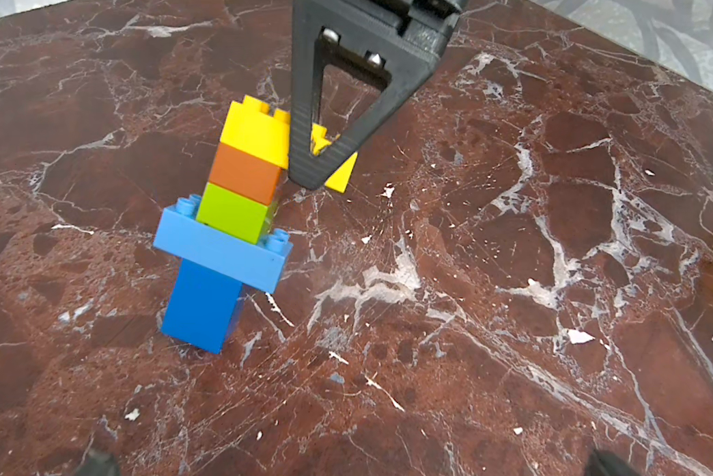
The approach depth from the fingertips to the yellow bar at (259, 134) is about 14.8 cm.
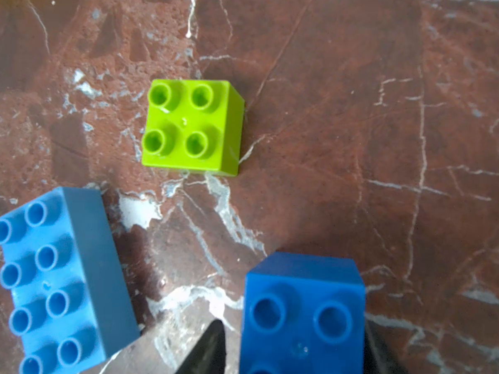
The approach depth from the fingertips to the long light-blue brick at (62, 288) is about 1.2 cm.
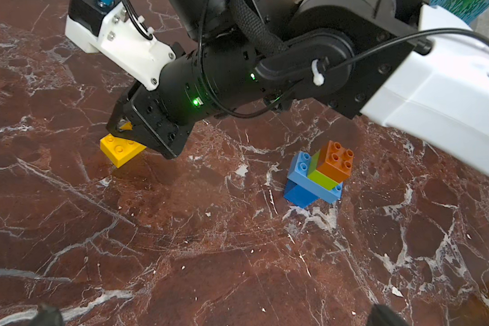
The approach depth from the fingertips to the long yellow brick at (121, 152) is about 24.1 cm.
